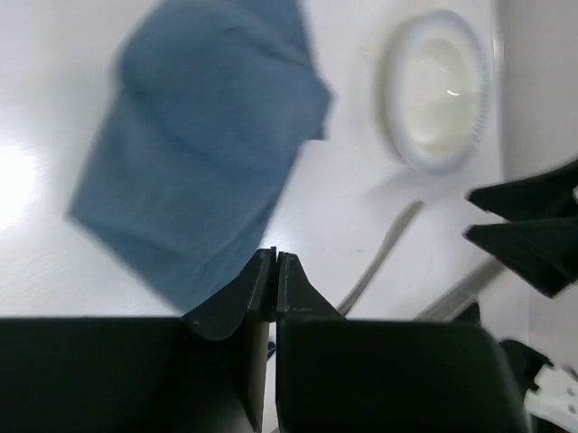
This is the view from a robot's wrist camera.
Prompt: Now find how far the surface at [419, 293] is from the surface at [369, 289]. [millimeters]
Response: 117

Prompt: distance camera the surface at [462, 348]
[millimeters]
Response: 33

Prompt: Which one's further back, the surface at [326, 313] or the surface at [191, 140]?
Response: surface at [191, 140]

Prompt: Quick one: depth of the surface at [369, 289] (millimeters)?
Response: 498

Prompt: The surface at [94, 91] and the surface at [419, 293]: how much farther off is the second one (millimeters)?
Response: 287

Prompt: Checking: how far is the surface at [402, 308] from my camera right now (millimeters)?
Response: 546

Prompt: The surface at [191, 140] is how far from the surface at [462, 348] (millimeters)?
Response: 298

